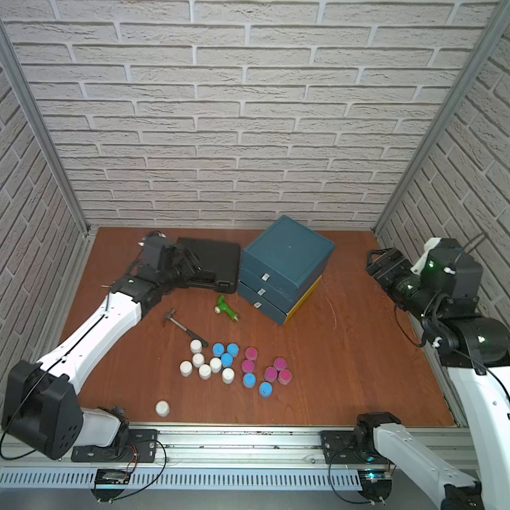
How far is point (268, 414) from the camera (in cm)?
80.6
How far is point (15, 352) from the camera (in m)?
0.86
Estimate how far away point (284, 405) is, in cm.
82.6
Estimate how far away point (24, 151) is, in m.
0.88
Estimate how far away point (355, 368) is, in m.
0.89
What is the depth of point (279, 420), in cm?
80.1
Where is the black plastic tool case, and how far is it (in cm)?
(195, 262), 74.9 cm
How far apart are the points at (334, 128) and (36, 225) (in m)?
0.96
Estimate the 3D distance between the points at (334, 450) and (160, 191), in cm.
95.3
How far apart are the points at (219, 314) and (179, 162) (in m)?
0.52
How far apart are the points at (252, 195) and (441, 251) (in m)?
0.74
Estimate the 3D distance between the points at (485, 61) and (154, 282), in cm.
97.9
